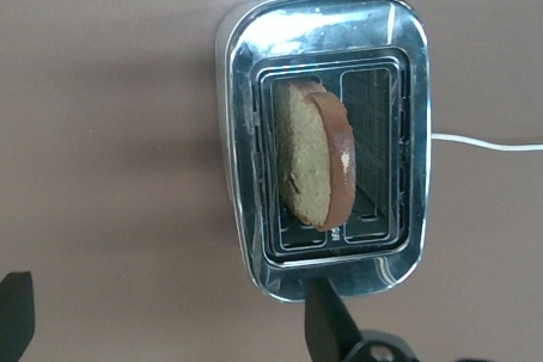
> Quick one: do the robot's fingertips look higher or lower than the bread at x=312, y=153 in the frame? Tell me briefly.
In the frame, the robot's fingertips appear lower than the bread at x=312, y=153.
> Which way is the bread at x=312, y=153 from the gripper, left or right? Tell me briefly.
The side of the gripper that the bread at x=312, y=153 is on is the right.
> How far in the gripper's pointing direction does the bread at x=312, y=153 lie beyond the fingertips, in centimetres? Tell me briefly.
Looking down the gripper's axis, the fingertips are behind the bread at x=312, y=153 by 16.5 centimetres.
